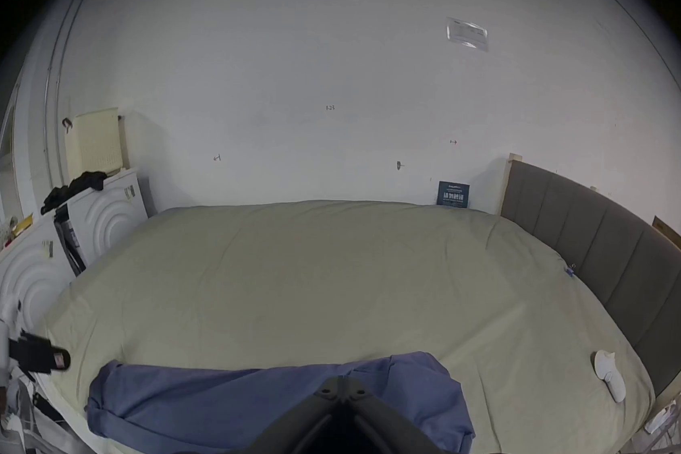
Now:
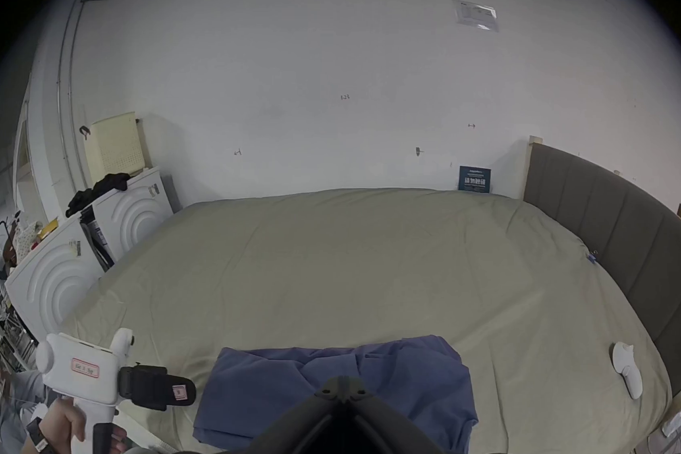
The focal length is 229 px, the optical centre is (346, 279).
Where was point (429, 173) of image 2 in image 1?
[408, 188]
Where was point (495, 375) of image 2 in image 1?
[484, 388]
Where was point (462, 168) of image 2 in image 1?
[442, 184]
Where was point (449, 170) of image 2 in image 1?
[429, 185]
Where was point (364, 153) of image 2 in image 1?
[345, 165]
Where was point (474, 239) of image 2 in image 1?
[454, 253]
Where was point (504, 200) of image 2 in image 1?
[482, 216]
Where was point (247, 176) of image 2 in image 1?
[225, 183]
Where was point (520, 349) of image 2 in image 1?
[506, 362]
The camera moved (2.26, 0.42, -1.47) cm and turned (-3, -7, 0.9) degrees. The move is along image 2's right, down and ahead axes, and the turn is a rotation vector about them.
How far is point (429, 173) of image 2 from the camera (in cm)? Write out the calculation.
Same point in image 1: (408, 188)
Lens distortion: too large to triangulate
Estimated depth ≈ 103.8 cm
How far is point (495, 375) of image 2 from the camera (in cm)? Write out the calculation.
Same point in image 1: (484, 388)
Lens distortion: too large to triangulate
Estimated depth ≈ 29.3 cm
